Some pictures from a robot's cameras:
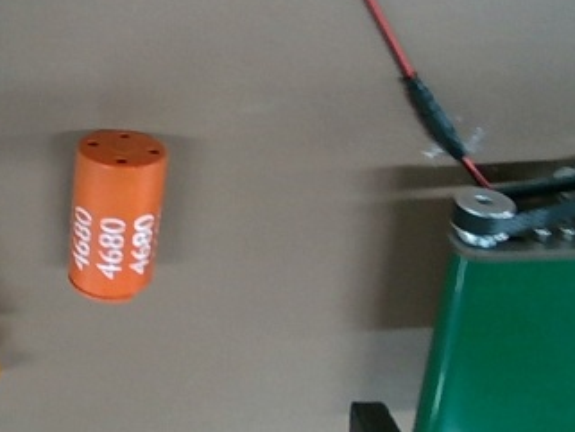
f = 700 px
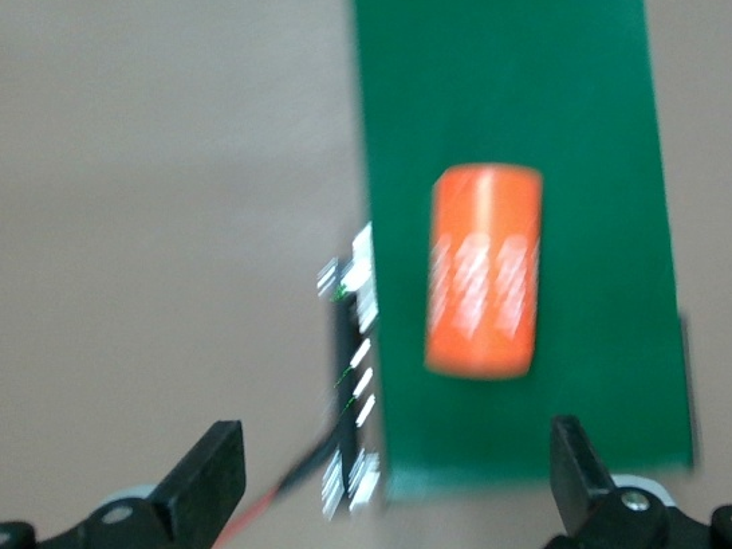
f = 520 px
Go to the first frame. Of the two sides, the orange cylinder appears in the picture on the left.
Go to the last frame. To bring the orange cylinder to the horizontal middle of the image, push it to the left.
